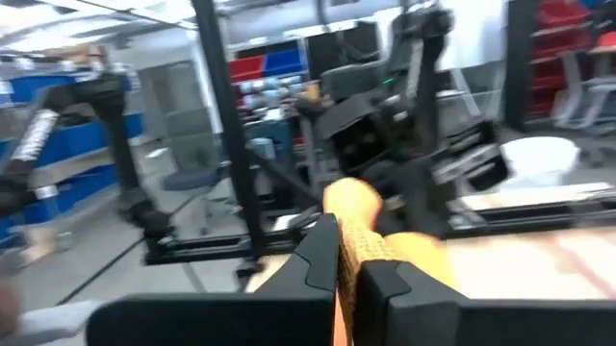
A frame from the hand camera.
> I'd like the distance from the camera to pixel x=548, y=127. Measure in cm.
about 322.6cm
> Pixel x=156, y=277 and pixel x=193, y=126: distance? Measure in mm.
about 1293mm
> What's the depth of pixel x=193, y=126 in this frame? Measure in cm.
about 274.2cm
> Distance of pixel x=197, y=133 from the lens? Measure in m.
about 2.754m
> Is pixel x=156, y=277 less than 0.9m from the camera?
no
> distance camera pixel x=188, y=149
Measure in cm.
about 280.4cm
